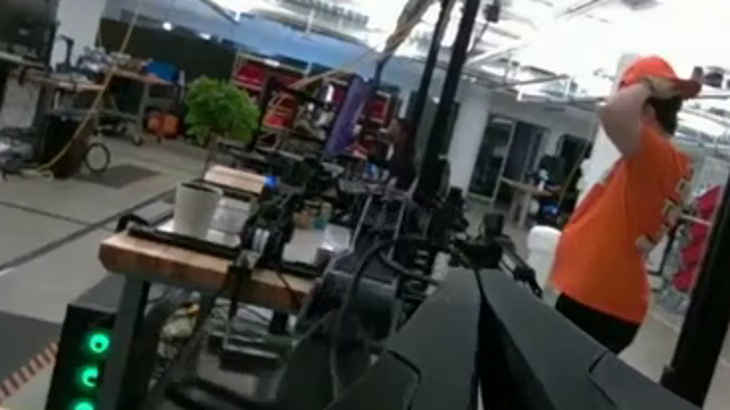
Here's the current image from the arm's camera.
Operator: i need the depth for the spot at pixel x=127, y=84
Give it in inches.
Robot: Roughly 221.5 in.
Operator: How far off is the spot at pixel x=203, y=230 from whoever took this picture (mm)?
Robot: The spot at pixel x=203, y=230 sits about 1920 mm away.
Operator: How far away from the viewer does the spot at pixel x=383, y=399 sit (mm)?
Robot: Approximately 64 mm.
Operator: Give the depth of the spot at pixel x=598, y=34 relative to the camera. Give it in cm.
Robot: 491.7 cm from the camera.
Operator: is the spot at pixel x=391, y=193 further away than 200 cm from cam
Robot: no
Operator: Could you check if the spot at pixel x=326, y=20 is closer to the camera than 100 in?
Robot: no
